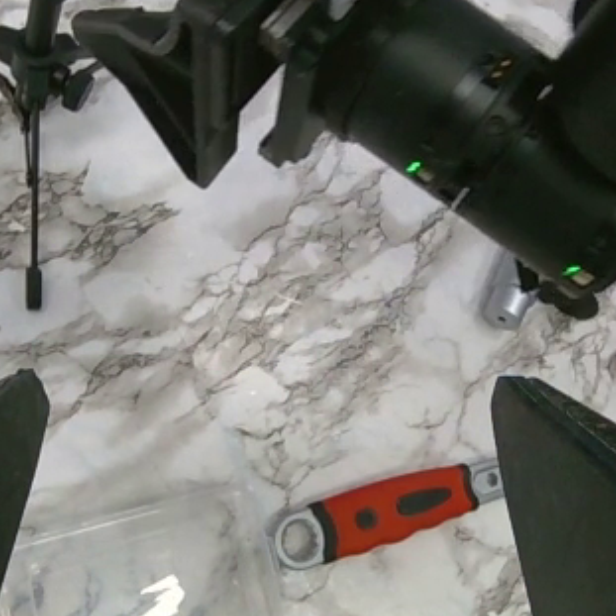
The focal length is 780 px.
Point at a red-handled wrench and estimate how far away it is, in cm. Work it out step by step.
Location: (361, 519)
Edge pixels: (378, 481), (396, 542)
Span in pixels = sqrt((396 - 378)^2 + (542 - 481)^2) = 64 px
Physical span: about 3.5 cm
Depth = focal length * physical span / span in pixels = 780 * 3.5 / 64 = 42.7 cm
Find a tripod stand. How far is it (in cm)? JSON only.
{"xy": [38, 54], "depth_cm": 37.3}
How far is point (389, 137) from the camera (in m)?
0.238
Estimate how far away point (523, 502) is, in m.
0.130
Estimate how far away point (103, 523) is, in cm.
39.3
